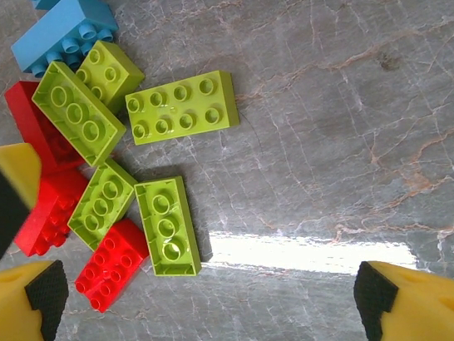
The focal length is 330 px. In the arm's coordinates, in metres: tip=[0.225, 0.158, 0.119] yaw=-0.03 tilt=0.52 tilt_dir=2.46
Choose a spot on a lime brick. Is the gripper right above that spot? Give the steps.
Lime brick: pixel (161, 198)
Spot straight below the gripper: (285, 190)
Error right in the picture: about -0.078 m
Error up in the picture: about -0.011 m
Picture right, in the arm's axes = (cos(yaw), sin(yaw)) = (cos(-0.03), sin(-0.03)) = (1.000, -0.030)
Picture up, in the arm's axes = (-sin(yaw), cos(yaw)) = (0.030, 1.000)
Move = error right * picture right + error up * picture up = -0.078 * (1.000, -0.030) + (-0.011) * (0.030, 1.000) = (-0.078, -0.009) m
Goal = tip + move = (0.225, 0.158) + (-0.078, -0.009) = (0.147, 0.149) m
Distance to move = sqrt((-0.078)^2 + (-0.009)^2) = 0.079 m
Lined up (within 0.02 m)? 0.079 >= 0.02, so no
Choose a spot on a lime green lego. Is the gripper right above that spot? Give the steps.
Lime green lego: pixel (193, 106)
Spot straight below the gripper: (285, 190)
Error right in the picture: about -0.048 m
Error up in the picture: about 0.049 m
Picture right, in the arm's axes = (cos(yaw), sin(yaw)) = (cos(-0.03), sin(-0.03)) = (1.000, -0.030)
Picture up, in the arm's axes = (-sin(yaw), cos(yaw)) = (0.030, 1.000)
Move = error right * picture right + error up * picture up = -0.048 * (1.000, -0.030) + 0.049 * (0.030, 1.000) = (-0.047, 0.050) m
Goal = tip + move = (0.225, 0.158) + (-0.047, 0.050) = (0.178, 0.208) m
Distance to move = sqrt((-0.047)^2 + 0.050^2) = 0.069 m
Lined up (within 0.02 m)? 0.069 >= 0.02, so no
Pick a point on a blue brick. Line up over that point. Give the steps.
Blue brick: pixel (81, 19)
Spot straight below the gripper: (285, 190)
Error right in the picture: about -0.114 m
Error up in the picture: about 0.099 m
Picture right, in the arm's axes = (cos(yaw), sin(yaw)) = (cos(-0.03), sin(-0.03)) = (1.000, -0.030)
Picture up, in the arm's axes = (-sin(yaw), cos(yaw)) = (0.030, 1.000)
Move = error right * picture right + error up * picture up = -0.114 * (1.000, -0.030) + 0.099 * (0.030, 1.000) = (-0.111, 0.102) m
Goal = tip + move = (0.225, 0.158) + (-0.111, 0.102) = (0.114, 0.260) m
Distance to move = sqrt((-0.111)^2 + 0.102^2) = 0.151 m
Lined up before the move (within 0.02 m)? 0.151 >= 0.02, so no
